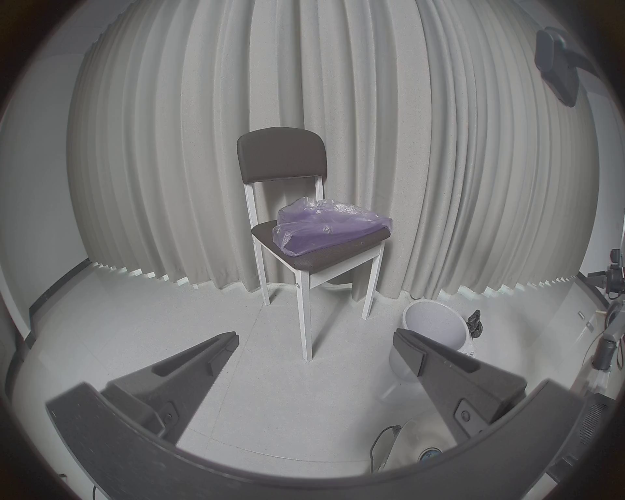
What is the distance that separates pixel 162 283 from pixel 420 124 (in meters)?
1.708

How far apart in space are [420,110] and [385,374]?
0.992m

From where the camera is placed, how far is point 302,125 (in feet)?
2.123

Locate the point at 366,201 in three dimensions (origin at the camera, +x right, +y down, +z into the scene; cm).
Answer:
(20.8, -18.9, 62.5)

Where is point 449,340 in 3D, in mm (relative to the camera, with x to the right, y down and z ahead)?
(455, 301, 418)

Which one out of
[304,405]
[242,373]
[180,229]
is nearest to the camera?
[304,405]

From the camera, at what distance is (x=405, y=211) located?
66.3 centimetres

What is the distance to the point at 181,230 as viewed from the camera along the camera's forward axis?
791 millimetres

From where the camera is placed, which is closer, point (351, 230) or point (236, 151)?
point (351, 230)

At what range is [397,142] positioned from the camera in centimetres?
57.1

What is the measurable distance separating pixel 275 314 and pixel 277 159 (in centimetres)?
68.9

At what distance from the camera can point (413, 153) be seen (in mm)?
551

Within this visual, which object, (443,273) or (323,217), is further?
(443,273)

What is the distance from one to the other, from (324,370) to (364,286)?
0.455 meters

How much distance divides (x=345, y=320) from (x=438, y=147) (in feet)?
2.792

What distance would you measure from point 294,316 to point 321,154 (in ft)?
2.480

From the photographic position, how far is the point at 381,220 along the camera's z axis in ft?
1.812

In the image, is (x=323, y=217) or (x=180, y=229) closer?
(x=323, y=217)

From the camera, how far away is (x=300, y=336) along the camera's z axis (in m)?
0.667

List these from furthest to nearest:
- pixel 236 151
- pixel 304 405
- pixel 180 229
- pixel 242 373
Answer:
pixel 180 229
pixel 236 151
pixel 242 373
pixel 304 405

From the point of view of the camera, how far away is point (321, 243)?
1.367 ft

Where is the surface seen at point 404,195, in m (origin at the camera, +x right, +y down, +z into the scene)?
(0.390, -0.230, 0.641)

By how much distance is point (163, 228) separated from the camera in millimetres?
804
